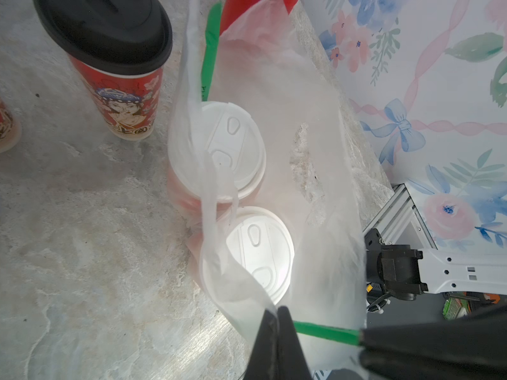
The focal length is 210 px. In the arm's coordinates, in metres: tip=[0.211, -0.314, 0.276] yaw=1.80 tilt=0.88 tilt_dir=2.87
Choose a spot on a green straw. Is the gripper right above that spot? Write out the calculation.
Green straw: at (317, 330)
Where the gripper would land: (191, 274)
Gap right in the image ≈ 0.020 m
Gap up in the image ≈ -0.009 m
Image right, in the arm's axes = (cos(yaw), sin(yaw)) = (cos(1.80), sin(1.80)) = (-0.227, 0.974)
Image up, in the arm's axes = (-sin(yaw), cos(yaw)) = (-0.974, -0.227)
Move = gap right · image right + gap up · image up = 0.020 · (-0.227, 0.974) + (-0.009) · (-0.974, -0.227) = (0.004, 0.022) m
Target = tip + move = (0.211, -0.314) + (0.004, 0.022) = (0.215, -0.292) m
Length of the move = √(0.004² + 0.022²) = 0.022 m
Lined up (within 0.02 m)? 0.022 ≥ 0.02, so no
